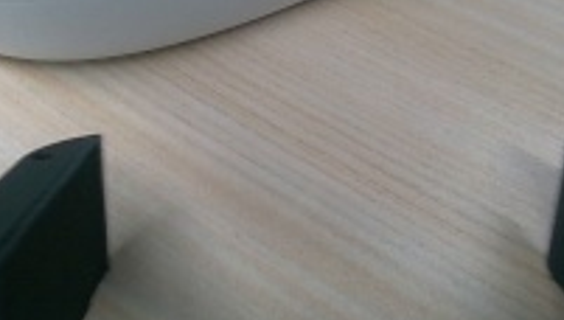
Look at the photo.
What's the 3D distance the spot at pixel (71, 85) to the spot at pixel (439, 161)? A rough figure will do. ~72 millimetres
If I'm looking through this camera, how far away is the spot at pixel (461, 270)? A rough figure will do. ~104 millimetres
How long would a straight line from the spot at pixel (461, 270) to the spot at pixel (326, 287) be? A rough figure will do. ~23 millimetres
